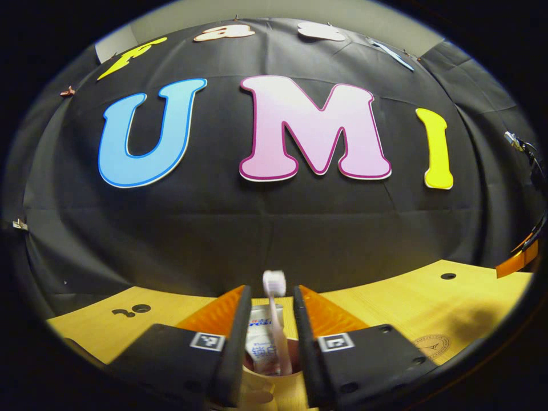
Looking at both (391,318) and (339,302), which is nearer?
(391,318)

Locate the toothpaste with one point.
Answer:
(260, 342)

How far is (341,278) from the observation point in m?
0.406

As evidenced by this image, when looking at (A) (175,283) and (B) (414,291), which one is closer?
(B) (414,291)

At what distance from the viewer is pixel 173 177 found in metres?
0.349

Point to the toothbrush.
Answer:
[277,322]

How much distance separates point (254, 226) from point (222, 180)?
12.7 cm

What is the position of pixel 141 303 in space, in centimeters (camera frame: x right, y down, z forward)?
(-34.7, 28.8, 31.3)

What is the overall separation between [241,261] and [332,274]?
22.2 cm

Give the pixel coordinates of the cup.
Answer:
[274, 374]

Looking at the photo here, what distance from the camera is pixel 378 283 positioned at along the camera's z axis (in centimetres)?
40.5

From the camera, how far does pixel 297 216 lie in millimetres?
379

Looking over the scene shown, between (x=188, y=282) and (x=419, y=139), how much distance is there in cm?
79.7

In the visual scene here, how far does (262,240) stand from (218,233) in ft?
0.314

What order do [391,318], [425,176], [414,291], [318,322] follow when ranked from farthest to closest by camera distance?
[425,176]
[414,291]
[391,318]
[318,322]

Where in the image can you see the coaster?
(430, 345)

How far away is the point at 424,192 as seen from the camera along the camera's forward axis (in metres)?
0.386

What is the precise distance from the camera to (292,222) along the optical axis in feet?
1.249

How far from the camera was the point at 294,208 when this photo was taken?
377 millimetres

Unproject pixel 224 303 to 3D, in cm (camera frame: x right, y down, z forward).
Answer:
(-3.4, 7.6, 10.5)

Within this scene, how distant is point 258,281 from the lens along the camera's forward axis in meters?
0.405
